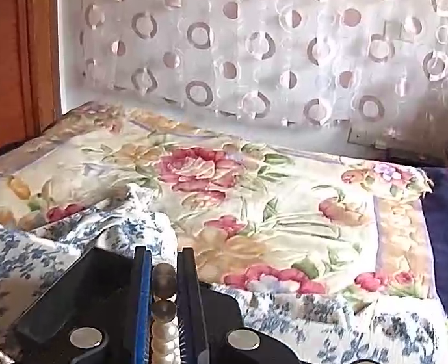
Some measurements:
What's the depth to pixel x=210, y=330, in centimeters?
8.9 centimeters.

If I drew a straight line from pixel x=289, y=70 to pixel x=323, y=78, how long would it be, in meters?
0.183 meters.

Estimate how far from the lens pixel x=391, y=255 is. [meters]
0.952 meters.

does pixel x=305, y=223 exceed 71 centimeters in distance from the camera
Yes.

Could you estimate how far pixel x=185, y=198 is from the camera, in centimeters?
109.8 centimeters.

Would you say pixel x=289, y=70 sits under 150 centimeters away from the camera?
No.

